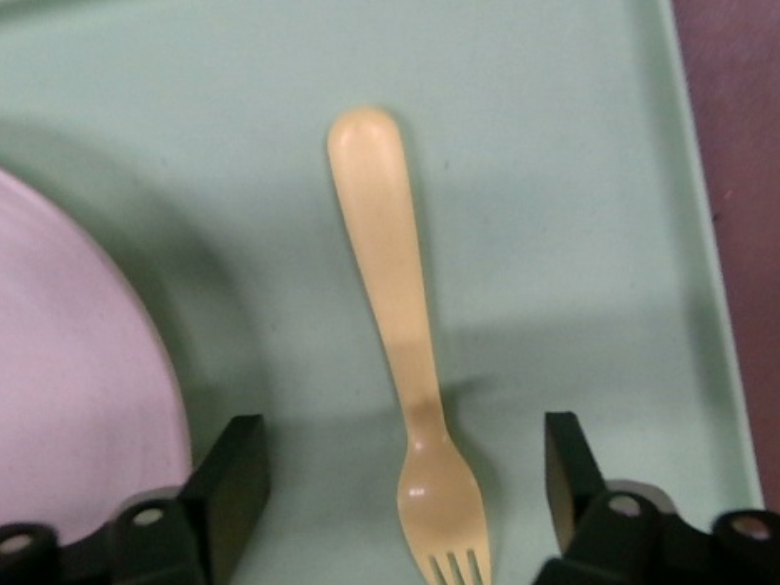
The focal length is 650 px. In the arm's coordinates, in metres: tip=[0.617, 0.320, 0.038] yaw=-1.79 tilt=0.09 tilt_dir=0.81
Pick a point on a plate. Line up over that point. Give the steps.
Plate: at (10, 370)
Going straight down, the gripper lands at: (419, 394)
Offset right in the image ~ -0.129 m
Offset up in the image ~ 0.006 m
Image right, in the arm's axes = (cos(yaw), sin(yaw)) = (cos(-1.79), sin(-1.79)) = (-0.217, -0.976)
Image up, in the arm's axes = (-sin(yaw), cos(yaw)) = (0.976, -0.217)
Move = offset right * image right + offset up * image up = -0.129 * (-0.217, -0.976) + 0.006 * (0.976, -0.217) = (0.034, 0.125) m
Goal = tip + move = (0.617, 0.320) + (0.034, 0.125) = (0.651, 0.445) m
Distance to move = sqrt(0.034**2 + 0.125**2) = 0.130 m
Lined up before the move (within 0.02 m)? 0.130 >= 0.02, so no
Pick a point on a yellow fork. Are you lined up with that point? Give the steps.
Yellow fork: at (406, 341)
Going straight down, the gripper lands at: (419, 394)
Offset right in the image ~ -0.003 m
Offset up in the image ~ 0.016 m
Image right, in the arm's axes = (cos(yaw), sin(yaw)) = (cos(-1.79), sin(-1.79)) = (-0.217, -0.976)
Image up, in the arm's axes = (-sin(yaw), cos(yaw)) = (0.976, -0.217)
Move = offset right * image right + offset up * image up = -0.003 * (-0.217, -0.976) + 0.016 * (0.976, -0.217) = (0.016, -0.001) m
Goal = tip + move = (0.617, 0.320) + (0.016, -0.001) = (0.633, 0.319) m
Distance to move = sqrt(0.016**2 + (-0.001)**2) = 0.016 m
Lined up (within 0.02 m)? 0.016 < 0.02, so yes
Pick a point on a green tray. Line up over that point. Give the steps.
Green tray: at (562, 101)
Going straight down, the gripper lands at: (419, 394)
Offset right in the image ~ 0.043 m
Offset up in the image ~ 0.086 m
Image right, in the arm's axes = (cos(yaw), sin(yaw)) = (cos(-1.79), sin(-1.79)) = (-0.217, -0.976)
Image up, in the arm's axes = (-sin(yaw), cos(yaw)) = (0.976, -0.217)
Move = offset right * image right + offset up * image up = 0.043 * (-0.217, -0.976) + 0.086 * (0.976, -0.217) = (0.075, -0.061) m
Goal = tip + move = (0.617, 0.320) + (0.075, -0.061) = (0.692, 0.259) m
Distance to move = sqrt(0.075**2 + (-0.061)**2) = 0.097 m
Lined up before the move (within 0.02 m)? 0.097 >= 0.02, so no
